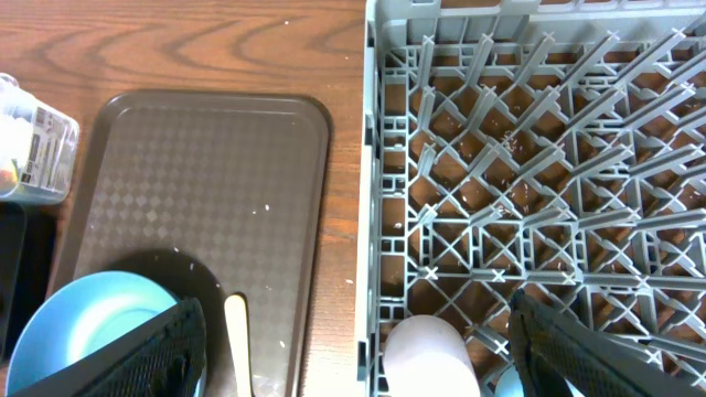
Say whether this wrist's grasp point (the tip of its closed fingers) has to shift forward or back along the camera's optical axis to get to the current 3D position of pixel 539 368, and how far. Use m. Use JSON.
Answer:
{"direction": "back", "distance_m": 0.018}

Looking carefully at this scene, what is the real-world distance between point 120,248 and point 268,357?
218 millimetres

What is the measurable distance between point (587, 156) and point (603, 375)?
14.88 inches

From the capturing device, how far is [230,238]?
40.6 cm

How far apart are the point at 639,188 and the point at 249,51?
46.4 centimetres

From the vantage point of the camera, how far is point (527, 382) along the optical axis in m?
0.08

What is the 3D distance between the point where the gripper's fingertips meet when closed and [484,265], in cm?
29.7

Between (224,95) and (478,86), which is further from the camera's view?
(224,95)

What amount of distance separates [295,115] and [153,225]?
0.21 m

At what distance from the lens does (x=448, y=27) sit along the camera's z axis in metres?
0.39

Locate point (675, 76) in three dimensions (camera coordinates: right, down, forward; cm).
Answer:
(33.6, -12.3, 36.5)

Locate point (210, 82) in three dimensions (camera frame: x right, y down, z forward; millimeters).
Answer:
(-178, -146, 455)

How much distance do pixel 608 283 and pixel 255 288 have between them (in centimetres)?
35.1

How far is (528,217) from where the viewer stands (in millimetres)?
356

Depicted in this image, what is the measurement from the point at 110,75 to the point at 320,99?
291 mm

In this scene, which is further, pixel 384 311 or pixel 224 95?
pixel 224 95

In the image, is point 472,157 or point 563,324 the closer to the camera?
point 563,324

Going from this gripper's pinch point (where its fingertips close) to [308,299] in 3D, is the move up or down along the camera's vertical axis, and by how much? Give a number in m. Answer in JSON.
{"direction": "down", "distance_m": 0.074}

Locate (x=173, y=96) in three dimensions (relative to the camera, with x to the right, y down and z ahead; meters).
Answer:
(-0.224, -0.128, 0.454)

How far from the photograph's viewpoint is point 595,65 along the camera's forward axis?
0.38 meters

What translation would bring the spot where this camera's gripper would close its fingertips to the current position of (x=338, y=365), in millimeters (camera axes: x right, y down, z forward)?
(-11, 139, 272)

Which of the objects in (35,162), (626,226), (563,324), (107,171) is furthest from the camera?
(107,171)

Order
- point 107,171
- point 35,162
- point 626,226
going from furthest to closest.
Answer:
1. point 107,171
2. point 35,162
3. point 626,226

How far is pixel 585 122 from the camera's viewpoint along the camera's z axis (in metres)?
0.36

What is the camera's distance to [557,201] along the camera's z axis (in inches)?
14.08

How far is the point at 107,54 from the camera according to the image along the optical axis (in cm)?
48.3

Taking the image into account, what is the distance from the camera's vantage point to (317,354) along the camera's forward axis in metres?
0.37
